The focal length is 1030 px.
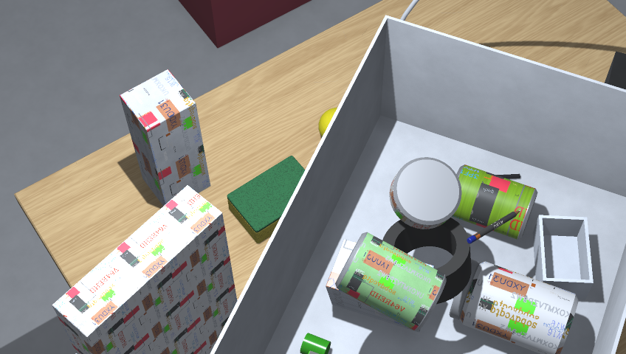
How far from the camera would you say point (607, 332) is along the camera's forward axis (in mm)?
1222

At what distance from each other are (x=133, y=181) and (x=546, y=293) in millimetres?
605

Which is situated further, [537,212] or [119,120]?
[119,120]

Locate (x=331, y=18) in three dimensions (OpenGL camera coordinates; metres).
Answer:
(0.047, 0.408, -2.657)

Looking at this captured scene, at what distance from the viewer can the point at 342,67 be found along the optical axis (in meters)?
1.604

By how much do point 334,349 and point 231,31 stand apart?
4.571 feet

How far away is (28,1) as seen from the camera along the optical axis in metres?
2.704

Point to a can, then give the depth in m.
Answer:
(391, 282), 1.156 m

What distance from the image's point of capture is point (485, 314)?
1295 mm

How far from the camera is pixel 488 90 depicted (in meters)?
1.401

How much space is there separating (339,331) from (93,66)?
56.68 inches

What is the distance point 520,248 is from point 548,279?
90 millimetres

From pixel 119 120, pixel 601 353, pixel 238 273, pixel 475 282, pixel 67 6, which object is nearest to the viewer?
pixel 601 353

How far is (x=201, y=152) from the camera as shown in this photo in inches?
55.53

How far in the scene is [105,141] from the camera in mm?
2458

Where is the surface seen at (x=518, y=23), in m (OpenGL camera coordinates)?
(0.328, 0.246, -1.648)

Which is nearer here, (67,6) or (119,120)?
(119,120)

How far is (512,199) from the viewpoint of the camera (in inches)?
54.33
